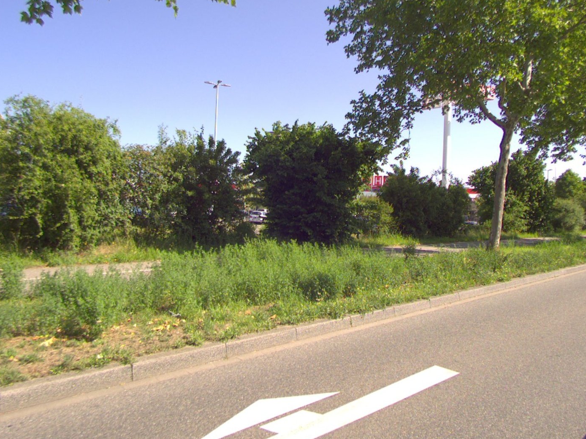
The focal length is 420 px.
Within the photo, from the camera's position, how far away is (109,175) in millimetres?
10332

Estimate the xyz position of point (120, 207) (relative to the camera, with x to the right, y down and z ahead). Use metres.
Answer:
(-5.20, -0.35, 12.41)

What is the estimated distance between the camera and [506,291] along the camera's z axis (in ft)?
28.0

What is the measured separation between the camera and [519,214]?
108 ft

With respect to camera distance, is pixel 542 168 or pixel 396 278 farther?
pixel 542 168

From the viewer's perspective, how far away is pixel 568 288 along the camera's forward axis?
9201 millimetres

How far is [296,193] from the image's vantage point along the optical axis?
1702 cm

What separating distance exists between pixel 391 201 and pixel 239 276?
17872 mm

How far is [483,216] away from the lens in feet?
112

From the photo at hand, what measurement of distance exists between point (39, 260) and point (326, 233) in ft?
33.7

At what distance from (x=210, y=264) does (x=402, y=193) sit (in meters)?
17.7

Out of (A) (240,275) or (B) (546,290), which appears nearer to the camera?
(A) (240,275)

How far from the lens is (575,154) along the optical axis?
90.8 ft

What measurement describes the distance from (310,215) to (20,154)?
969 cm

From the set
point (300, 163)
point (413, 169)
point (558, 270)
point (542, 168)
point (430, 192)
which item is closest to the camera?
point (558, 270)

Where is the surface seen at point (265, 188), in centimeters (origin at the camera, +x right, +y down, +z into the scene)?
(-120, -131, 1816)

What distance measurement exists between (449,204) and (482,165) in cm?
1309

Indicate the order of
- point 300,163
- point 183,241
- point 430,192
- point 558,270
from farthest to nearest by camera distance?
point 430,192 → point 300,163 → point 183,241 → point 558,270

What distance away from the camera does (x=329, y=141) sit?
16.9m

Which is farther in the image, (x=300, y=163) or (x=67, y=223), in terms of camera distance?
(x=300, y=163)

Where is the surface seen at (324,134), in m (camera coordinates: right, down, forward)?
(1.30, -3.36, 17.19)

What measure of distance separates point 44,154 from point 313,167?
9.14 meters

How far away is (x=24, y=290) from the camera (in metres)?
6.44
